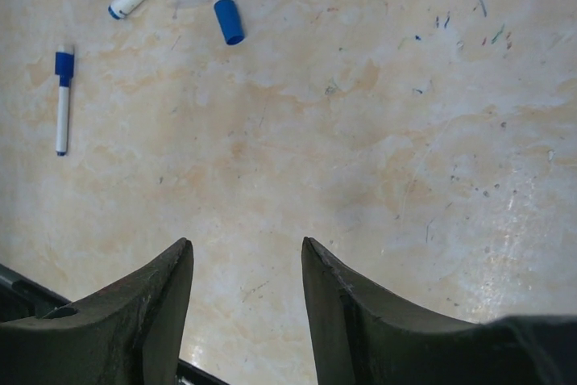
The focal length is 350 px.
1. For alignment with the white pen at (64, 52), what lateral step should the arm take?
Left by 19 centimeters.
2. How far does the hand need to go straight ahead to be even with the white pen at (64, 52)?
26 centimeters.
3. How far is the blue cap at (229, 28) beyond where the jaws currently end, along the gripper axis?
19 centimeters.
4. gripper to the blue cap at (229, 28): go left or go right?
Left.
